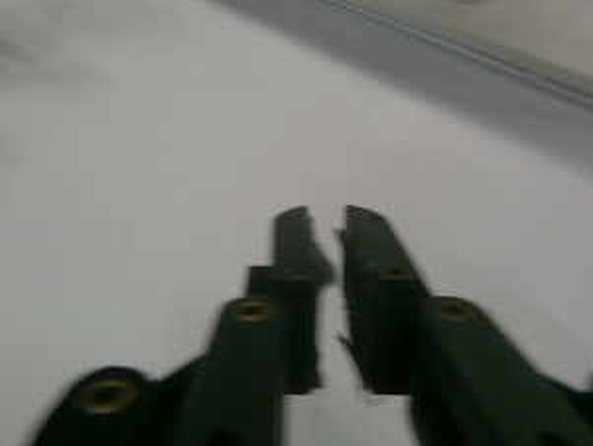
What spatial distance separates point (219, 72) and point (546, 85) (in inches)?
7.44

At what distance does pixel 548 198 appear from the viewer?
19.4 centimetres

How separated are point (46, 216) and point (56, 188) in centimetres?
1.9

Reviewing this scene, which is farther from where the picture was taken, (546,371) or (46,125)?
(46,125)

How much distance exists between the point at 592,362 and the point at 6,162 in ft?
1.01

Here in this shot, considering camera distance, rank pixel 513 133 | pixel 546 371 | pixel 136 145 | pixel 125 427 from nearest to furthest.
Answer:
pixel 125 427 → pixel 546 371 → pixel 513 133 → pixel 136 145

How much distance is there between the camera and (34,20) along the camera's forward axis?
1.099 ft

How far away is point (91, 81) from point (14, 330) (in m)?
0.17

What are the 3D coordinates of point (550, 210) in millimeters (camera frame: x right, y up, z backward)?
(113, 6, -191)

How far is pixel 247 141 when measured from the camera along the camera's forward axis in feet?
0.78

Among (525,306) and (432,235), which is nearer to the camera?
(525,306)

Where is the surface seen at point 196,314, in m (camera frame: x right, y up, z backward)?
(-0.043, -0.040, -0.185)

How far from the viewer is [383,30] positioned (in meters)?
0.27

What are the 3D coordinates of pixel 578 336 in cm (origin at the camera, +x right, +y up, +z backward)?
(10.6, -4.3, -16.1)

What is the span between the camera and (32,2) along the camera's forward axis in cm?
35.1

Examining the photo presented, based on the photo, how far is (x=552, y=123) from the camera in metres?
0.22

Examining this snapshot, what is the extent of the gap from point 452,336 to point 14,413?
0.18 m

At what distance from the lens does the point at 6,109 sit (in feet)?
0.91

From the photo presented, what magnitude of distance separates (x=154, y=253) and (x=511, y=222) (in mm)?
164

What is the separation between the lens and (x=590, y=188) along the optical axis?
19.4cm

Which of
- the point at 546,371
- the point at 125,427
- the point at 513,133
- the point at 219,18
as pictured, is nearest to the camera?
the point at 125,427

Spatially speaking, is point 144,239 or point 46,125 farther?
point 46,125

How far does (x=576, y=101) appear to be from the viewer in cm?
22.0
